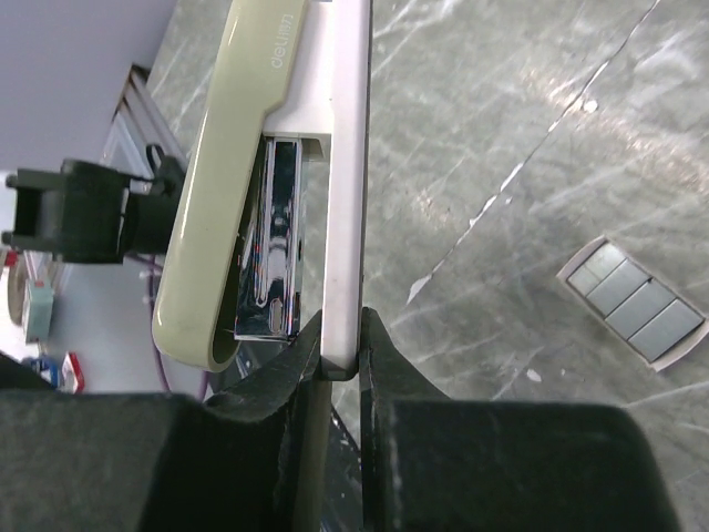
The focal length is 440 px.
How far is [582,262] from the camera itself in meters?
0.21

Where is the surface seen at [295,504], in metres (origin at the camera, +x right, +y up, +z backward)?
(-0.010, -0.036, -0.064)

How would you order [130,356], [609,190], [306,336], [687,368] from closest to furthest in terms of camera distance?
[306,336] < [687,368] < [609,190] < [130,356]

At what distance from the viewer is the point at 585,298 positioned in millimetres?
212

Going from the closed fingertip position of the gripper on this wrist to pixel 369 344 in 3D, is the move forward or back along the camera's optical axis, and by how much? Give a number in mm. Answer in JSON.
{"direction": "back", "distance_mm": 43}

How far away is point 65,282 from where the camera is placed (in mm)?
744

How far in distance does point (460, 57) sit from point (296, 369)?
24.7cm

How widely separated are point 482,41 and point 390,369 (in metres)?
0.24

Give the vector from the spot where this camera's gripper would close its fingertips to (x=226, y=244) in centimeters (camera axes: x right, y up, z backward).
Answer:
(-3.2, 2.4, 3.0)

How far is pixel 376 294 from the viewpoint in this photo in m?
0.30

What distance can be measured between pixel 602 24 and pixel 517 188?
0.09m

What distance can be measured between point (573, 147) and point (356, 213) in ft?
0.56

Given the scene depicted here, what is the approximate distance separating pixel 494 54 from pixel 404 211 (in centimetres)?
10.8

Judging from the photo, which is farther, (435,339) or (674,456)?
(435,339)

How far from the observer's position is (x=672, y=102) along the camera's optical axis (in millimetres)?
198

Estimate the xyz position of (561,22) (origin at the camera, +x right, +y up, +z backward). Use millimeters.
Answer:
(107, 130, -232)

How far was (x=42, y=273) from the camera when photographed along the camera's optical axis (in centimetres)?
82.3

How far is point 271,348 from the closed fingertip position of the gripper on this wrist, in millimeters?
241

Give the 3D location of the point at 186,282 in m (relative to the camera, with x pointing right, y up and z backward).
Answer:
(-0.047, -0.005, -0.117)

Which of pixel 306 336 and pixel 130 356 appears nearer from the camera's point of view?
pixel 306 336

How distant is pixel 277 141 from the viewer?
4.95 inches

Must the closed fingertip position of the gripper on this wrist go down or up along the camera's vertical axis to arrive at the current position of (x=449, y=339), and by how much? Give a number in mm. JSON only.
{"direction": "down", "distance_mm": 28}

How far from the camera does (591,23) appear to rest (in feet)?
0.73

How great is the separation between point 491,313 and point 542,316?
1.12 inches

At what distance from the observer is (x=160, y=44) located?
1.944 feet

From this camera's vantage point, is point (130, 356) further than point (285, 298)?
Yes

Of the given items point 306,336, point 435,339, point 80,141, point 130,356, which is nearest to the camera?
point 306,336
